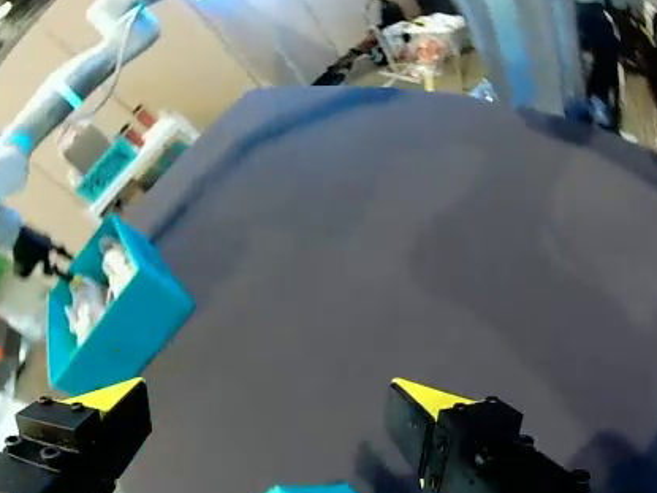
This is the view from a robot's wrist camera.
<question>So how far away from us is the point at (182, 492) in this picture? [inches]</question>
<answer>13.8 inches</answer>
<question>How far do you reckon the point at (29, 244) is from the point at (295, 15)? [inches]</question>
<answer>99.9 inches</answer>
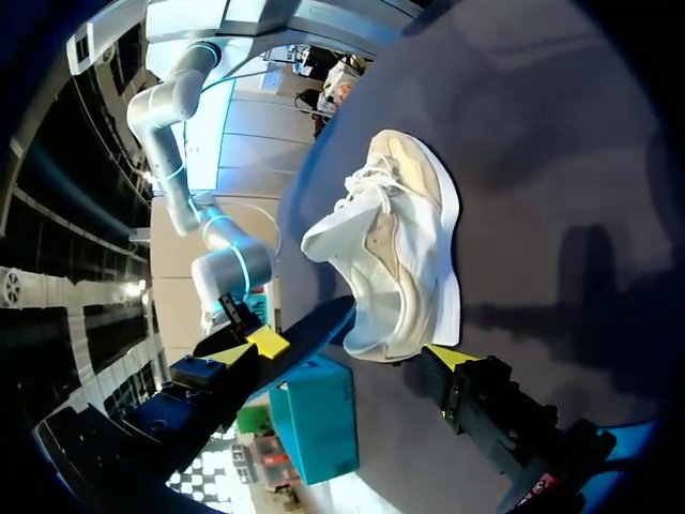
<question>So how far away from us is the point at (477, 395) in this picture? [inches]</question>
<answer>2.1 inches</answer>
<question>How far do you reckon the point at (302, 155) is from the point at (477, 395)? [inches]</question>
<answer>110.3 inches</answer>
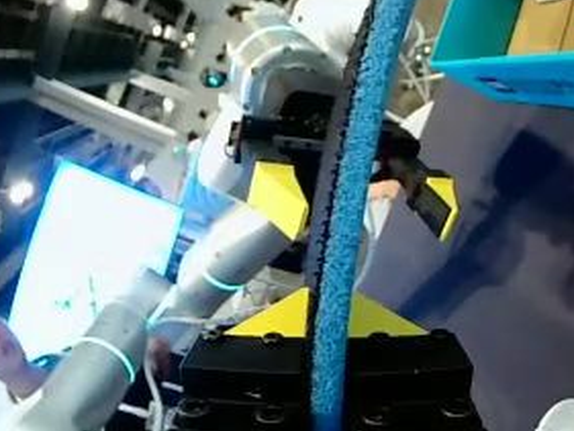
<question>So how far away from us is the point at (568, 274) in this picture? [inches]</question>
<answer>16.7 inches</answer>
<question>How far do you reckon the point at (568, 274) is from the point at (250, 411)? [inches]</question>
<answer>19.0 inches</answer>
